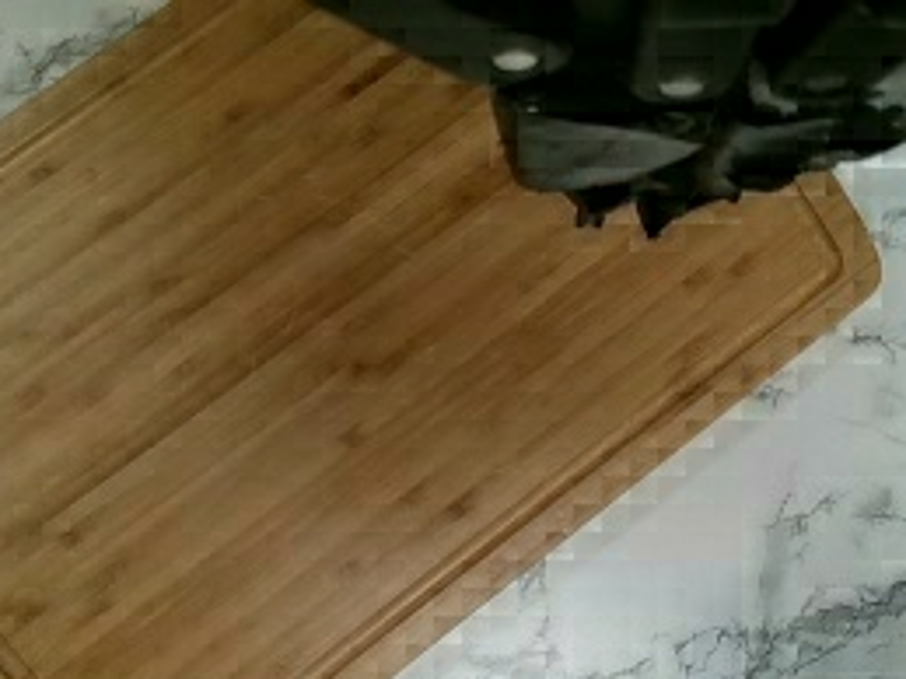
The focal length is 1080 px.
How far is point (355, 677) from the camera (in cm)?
43.6
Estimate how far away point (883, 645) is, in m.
0.45
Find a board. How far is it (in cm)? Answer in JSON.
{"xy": [292, 435], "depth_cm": 45.0}
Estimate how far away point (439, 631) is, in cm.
43.9
